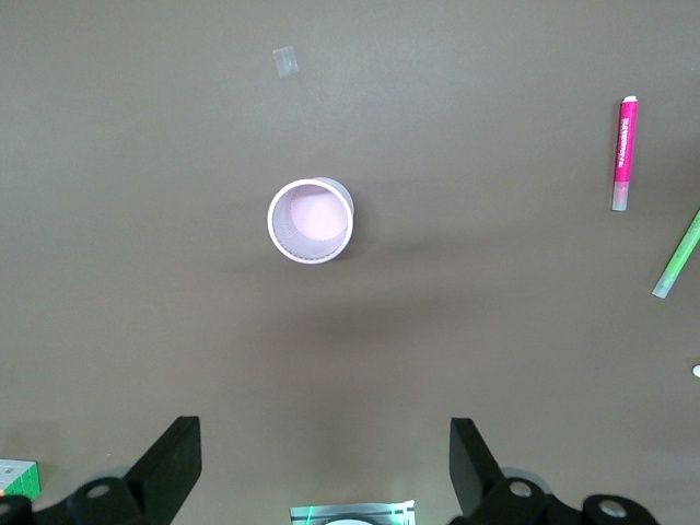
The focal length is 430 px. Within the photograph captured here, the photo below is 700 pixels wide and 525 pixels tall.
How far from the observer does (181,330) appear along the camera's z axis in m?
0.589

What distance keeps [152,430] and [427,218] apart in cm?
51.1

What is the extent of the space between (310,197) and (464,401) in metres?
0.356

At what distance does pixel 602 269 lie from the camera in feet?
1.778

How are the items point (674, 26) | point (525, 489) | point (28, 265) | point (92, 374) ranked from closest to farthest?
1. point (525, 489)
2. point (674, 26)
3. point (28, 265)
4. point (92, 374)

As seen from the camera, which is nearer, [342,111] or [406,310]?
[342,111]

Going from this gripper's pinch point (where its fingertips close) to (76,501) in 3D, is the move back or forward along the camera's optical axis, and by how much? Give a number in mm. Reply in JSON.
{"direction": "back", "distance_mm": 63}

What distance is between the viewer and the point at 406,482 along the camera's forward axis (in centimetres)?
64.0

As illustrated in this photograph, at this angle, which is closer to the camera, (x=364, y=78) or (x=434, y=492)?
(x=364, y=78)

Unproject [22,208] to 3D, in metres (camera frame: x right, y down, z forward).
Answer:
(-0.436, -0.078, 0.553)

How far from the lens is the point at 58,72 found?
19.98 inches

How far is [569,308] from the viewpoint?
0.557 meters

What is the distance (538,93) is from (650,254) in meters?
0.250

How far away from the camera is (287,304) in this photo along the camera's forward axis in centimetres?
57.3

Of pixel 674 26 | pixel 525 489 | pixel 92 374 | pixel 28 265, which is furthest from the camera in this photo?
pixel 92 374

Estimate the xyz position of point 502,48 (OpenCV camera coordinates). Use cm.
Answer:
(17.0, -25.0, 48.1)

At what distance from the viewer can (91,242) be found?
0.561 metres

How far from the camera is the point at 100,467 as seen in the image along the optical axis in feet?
2.152

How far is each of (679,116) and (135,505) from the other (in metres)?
0.630

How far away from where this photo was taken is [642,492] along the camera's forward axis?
2.049 feet

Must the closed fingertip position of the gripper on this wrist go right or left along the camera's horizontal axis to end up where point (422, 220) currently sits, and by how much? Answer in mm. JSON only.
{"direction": "right", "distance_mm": 98}

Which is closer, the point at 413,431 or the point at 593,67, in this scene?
the point at 593,67

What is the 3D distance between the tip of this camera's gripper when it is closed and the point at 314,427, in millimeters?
490

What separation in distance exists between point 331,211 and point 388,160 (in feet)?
0.309

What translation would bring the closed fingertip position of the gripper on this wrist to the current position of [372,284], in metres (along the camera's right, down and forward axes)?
(0.035, -0.039, 0.396)

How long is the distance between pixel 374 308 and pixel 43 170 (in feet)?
1.521

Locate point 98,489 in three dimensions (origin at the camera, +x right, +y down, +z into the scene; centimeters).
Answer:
(-6.3, 5.5, 10.4)
